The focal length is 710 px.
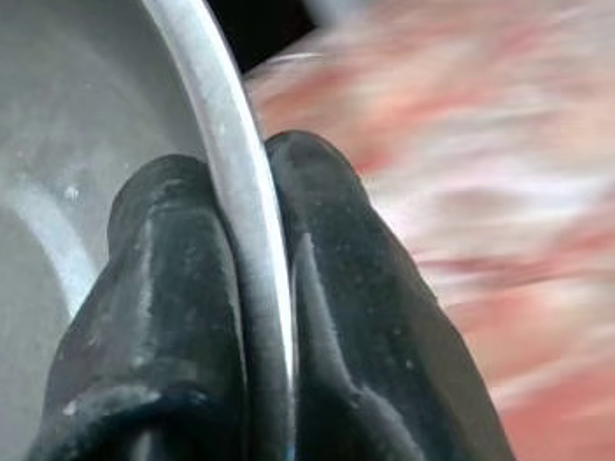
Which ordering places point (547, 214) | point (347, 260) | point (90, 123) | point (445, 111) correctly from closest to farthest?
point (347, 260) < point (90, 123) < point (547, 214) < point (445, 111)

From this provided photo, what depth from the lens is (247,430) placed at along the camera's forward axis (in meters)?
0.064

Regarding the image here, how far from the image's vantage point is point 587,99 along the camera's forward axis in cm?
47.2

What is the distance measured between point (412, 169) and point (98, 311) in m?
0.440

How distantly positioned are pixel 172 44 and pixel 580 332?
0.251 meters

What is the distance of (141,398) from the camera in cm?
6.1

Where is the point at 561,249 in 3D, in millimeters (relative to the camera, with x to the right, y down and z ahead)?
(117, 9, 344)

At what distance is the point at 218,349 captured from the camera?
0.060 metres

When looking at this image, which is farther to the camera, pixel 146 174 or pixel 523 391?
pixel 523 391

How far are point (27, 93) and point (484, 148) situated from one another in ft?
1.260

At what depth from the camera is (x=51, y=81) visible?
0.123 m

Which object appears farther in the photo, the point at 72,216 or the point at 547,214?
the point at 547,214

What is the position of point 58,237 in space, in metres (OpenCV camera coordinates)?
(-0.044, 0.001, 0.122)

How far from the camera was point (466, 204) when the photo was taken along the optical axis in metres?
0.421

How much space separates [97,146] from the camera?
0.387 ft

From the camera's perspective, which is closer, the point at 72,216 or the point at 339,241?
the point at 339,241

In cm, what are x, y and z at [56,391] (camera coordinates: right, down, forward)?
(-2.3, 1.5, 6.3)

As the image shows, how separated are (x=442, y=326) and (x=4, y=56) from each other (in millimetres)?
102

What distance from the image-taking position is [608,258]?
325 millimetres

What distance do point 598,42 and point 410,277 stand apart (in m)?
0.533

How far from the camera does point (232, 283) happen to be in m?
0.066

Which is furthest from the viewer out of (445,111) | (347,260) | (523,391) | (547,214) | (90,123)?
(445,111)
